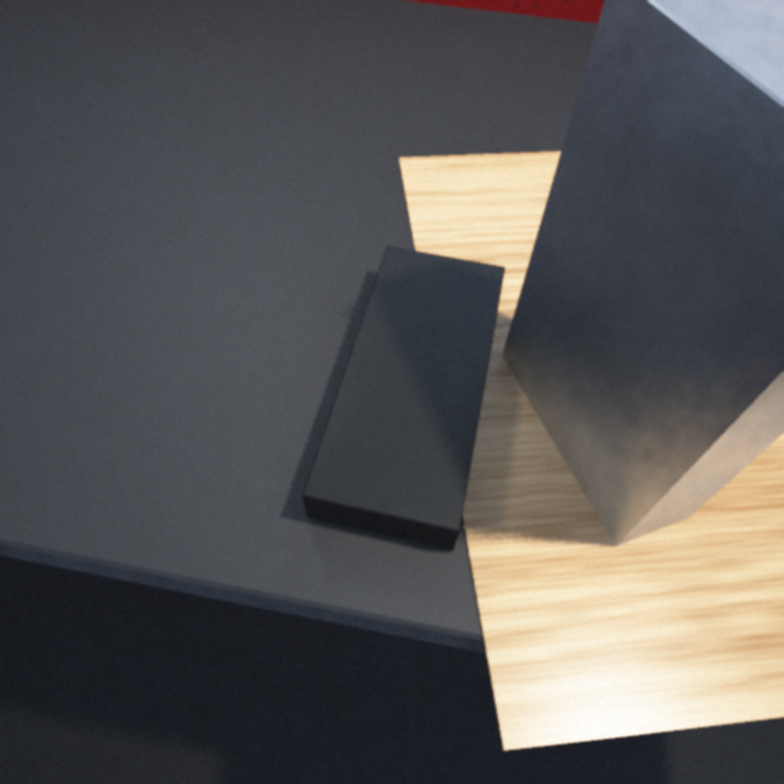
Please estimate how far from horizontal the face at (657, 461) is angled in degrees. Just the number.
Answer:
90
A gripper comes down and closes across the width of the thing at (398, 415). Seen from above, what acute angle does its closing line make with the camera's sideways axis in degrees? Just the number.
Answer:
11
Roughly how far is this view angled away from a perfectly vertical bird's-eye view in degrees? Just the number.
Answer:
34
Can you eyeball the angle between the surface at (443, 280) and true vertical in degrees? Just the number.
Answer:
90
